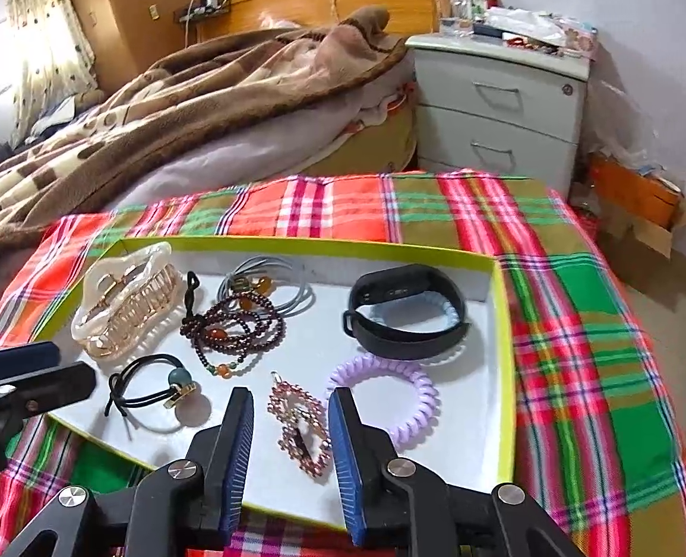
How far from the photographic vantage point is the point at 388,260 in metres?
0.22

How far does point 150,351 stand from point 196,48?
1374 mm

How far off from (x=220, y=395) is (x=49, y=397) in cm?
9.1

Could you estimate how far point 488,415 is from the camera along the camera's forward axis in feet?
0.52

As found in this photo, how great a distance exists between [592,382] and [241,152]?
1.824 feet

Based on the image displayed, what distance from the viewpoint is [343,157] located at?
2.399ft

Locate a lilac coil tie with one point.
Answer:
[382,393]

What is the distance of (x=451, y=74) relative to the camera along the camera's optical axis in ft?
2.26

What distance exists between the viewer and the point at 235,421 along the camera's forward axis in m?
0.09

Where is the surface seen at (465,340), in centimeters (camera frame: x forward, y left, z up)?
(19.5, -6.9, -3.3)

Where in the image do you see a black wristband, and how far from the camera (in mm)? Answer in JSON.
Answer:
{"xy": [404, 312], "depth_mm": 212}

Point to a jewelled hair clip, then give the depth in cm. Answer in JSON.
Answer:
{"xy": [299, 429], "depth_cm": 16.2}

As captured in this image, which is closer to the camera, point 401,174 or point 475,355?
point 475,355

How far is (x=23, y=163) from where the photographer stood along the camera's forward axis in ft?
2.70

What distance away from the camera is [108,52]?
151.6cm

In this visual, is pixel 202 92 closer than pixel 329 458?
No

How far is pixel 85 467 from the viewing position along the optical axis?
147 millimetres

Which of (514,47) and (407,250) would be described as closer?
(407,250)

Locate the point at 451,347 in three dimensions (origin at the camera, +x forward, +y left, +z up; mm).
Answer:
(178, -55, -34)

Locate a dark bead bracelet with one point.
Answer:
(234, 331)

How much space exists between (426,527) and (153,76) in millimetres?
1481
